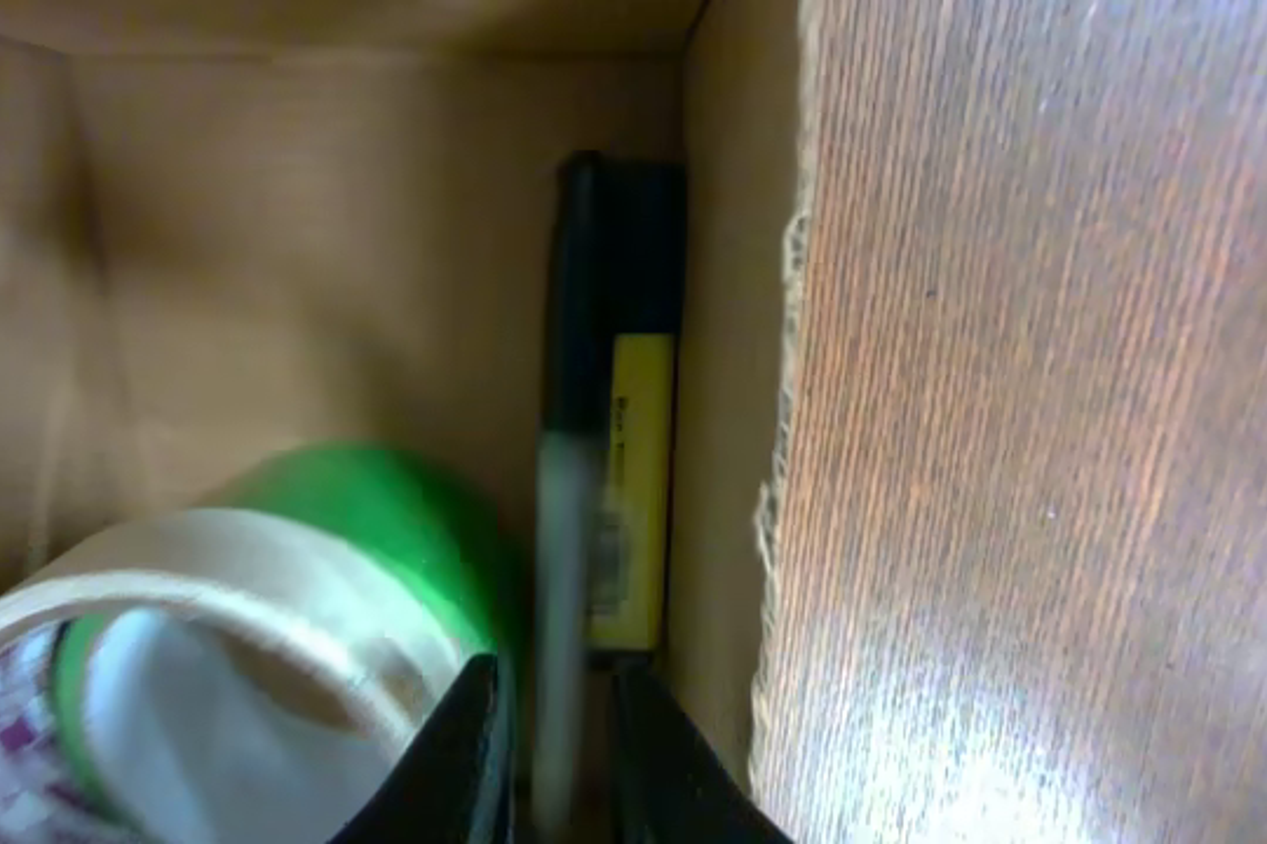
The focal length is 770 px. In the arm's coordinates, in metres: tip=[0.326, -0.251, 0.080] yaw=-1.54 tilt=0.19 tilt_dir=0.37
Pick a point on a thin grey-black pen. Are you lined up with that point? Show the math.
Thin grey-black pen: at (568, 472)
Where the gripper would land: (591, 493)
Offset right in the picture: about -0.005 m
Offset up in the picture: about 0.005 m
Picture right, in the arm's axes = (cos(yaw), sin(yaw)) = (cos(-1.54), sin(-1.54)) = (0.031, -1.000)
Picture up, in the arm's axes = (-sin(yaw), cos(yaw)) = (1.000, 0.031)
Move = offset right * picture right + offset up * picture up = -0.005 * (0.031, -1.000) + 0.005 * (1.000, 0.031) = (0.005, 0.005) m
New position = tip + move = (0.326, -0.251) + (0.005, 0.005) = (0.331, -0.246) m
Length of the move = sqrt(0.005^2 + 0.005^2) = 0.007 m
Lined up (within 0.02 m)? 0.007 < 0.02, so yes
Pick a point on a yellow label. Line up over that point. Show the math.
Yellow label: at (637, 472)
Where the gripper would land: (591, 493)
Offset right in the picture: about 0.009 m
Offset up in the picture: about 0.006 m
Picture right, in the arm's axes = (cos(yaw), sin(yaw)) = (cos(-1.54), sin(-1.54)) = (0.031, -1.000)
Picture up, in the arm's axes = (-sin(yaw), cos(yaw)) = (1.000, 0.031)
Move = offset right * picture right + offset up * picture up = 0.009 * (0.031, -1.000) + 0.006 * (1.000, 0.031) = (0.006, -0.009) m
New position = tip + move = (0.326, -0.251) + (0.006, -0.009) = (0.332, -0.260) m
Length of the move = sqrt(0.006^2 + (-0.009)^2) = 0.011 m
Lined up already (within 0.02 m)? 0.011 < 0.02, so yes
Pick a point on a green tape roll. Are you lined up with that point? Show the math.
Green tape roll: at (397, 528)
Where the gripper would land: (591, 493)
Offset right in the picture: about -0.037 m
Offset up in the picture: about -0.001 m
Picture right, in the arm's axes = (cos(yaw), sin(yaw)) = (cos(-1.54), sin(-1.54)) = (0.031, -1.000)
Picture up, in the arm's axes = (-sin(yaw), cos(yaw)) = (1.000, 0.031)
Move = offset right * picture right + offset up * picture up = -0.037 * (0.031, -1.000) + (-0.001) * (1.000, 0.031) = (-0.002, 0.037) m
New position = tip + move = (0.326, -0.251) + (-0.002, 0.037) = (0.324, -0.214) m
Length of the move = sqrt((-0.002)^2 + 0.037^2) = 0.037 m
Lined up (within 0.02 m)? 0.037 >= 0.02, so no
